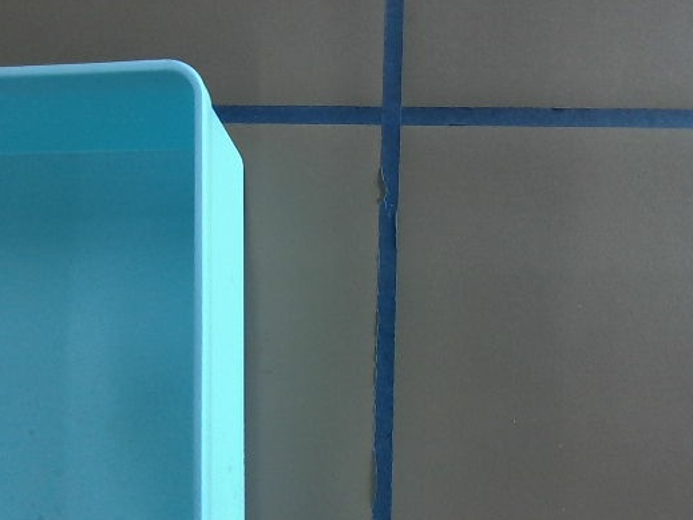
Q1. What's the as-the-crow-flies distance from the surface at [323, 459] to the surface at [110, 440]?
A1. 11.4 cm

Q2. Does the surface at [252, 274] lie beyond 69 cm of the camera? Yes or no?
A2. no

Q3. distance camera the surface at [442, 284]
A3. 32.9 cm

